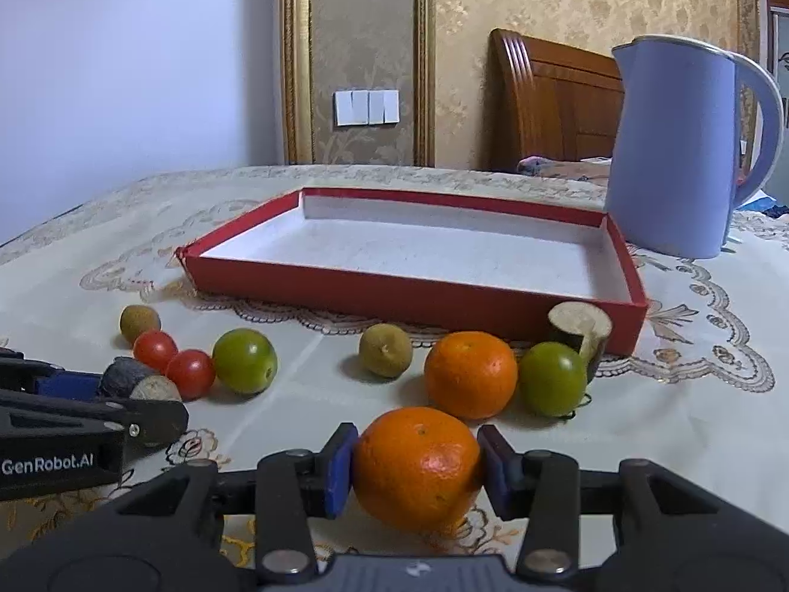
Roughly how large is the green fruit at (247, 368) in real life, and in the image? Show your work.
Physical size ~ 3.3 cm
Edge pixels: (235, 329), (255, 393)
Apparent size = sqrt((255 - 235)**2 + (393 - 329)**2) = 67 px
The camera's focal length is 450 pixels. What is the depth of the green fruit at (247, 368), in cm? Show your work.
Depth = focal length * physical size / apparent size = 450 * 3.3 / 67 = 22.2 cm
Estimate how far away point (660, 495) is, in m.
0.076
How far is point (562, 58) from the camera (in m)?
1.250
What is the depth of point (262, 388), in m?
0.216
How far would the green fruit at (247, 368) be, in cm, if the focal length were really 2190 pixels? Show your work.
Depth = focal length * physical size / apparent size = 2190 * 3.3 / 67 = 107.9 cm
